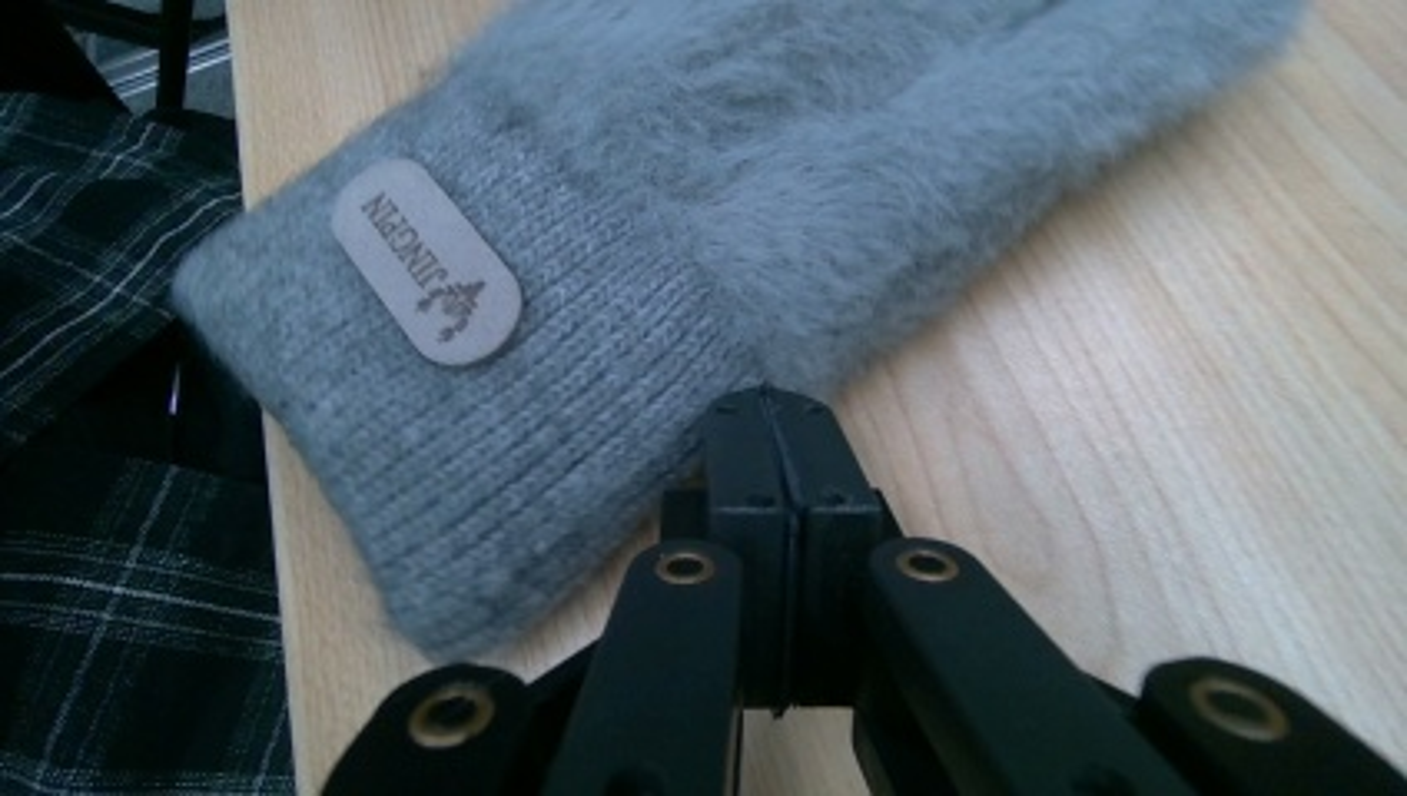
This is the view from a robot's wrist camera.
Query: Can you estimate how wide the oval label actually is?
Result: 20 millimeters
